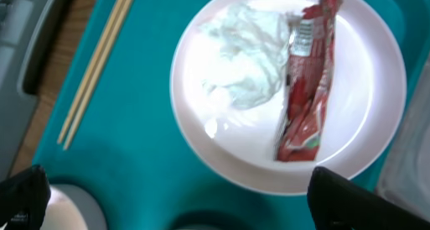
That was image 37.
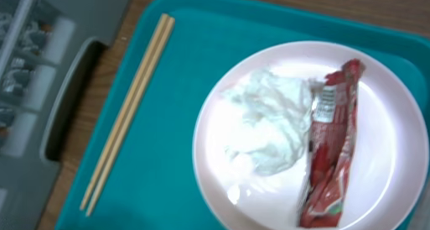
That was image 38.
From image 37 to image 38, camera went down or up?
Up
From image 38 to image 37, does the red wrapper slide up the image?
Yes
